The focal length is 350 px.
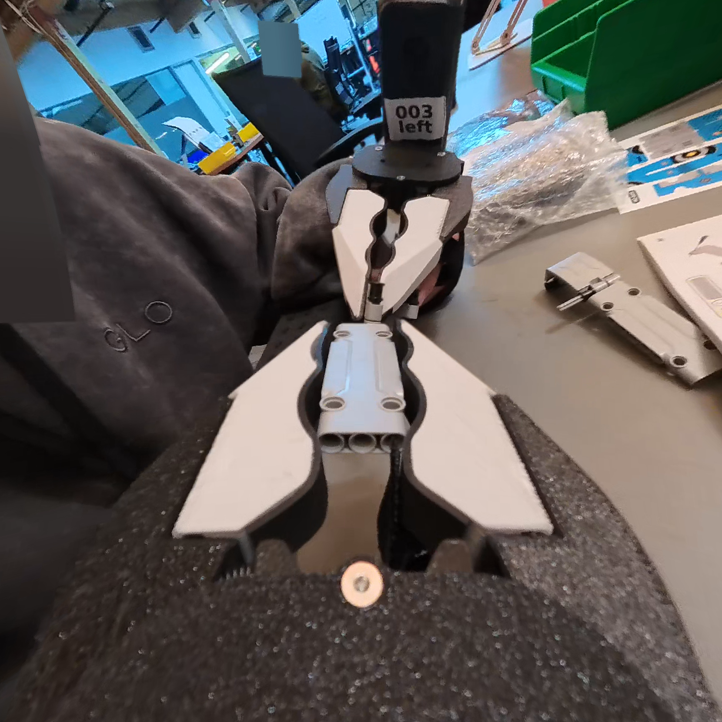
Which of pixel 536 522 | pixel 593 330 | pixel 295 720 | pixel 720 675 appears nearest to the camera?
pixel 295 720

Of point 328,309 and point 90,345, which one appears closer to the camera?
point 90,345

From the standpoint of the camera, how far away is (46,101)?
4.656 meters

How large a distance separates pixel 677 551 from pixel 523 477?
123mm

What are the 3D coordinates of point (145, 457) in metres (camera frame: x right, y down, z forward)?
(-0.180, 0.081, 0.297)

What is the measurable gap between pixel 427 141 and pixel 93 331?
28.5 cm

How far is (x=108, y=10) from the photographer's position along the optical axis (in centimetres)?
463.4

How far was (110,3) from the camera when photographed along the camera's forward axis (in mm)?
4638

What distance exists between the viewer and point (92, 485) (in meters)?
0.266

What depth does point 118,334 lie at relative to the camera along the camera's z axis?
300 mm

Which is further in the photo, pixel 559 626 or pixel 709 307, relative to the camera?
pixel 709 307

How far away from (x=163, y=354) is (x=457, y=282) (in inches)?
10.98

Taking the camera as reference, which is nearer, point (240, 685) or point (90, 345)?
point (240, 685)

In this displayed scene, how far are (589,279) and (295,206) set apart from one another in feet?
0.869

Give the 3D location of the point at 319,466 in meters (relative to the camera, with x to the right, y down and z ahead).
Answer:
(-0.009, 0.022, 0.075)

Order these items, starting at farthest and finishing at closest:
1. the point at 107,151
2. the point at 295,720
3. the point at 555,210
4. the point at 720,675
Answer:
the point at 107,151 > the point at 555,210 > the point at 720,675 > the point at 295,720

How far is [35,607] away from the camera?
0.222 meters

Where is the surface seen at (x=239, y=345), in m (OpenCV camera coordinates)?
(-0.134, -0.018, 0.391)

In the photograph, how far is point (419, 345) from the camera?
0.377 ft

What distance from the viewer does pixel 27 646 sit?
22.8 centimetres

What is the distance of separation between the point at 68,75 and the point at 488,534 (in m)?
7.127

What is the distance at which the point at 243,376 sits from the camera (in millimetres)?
385
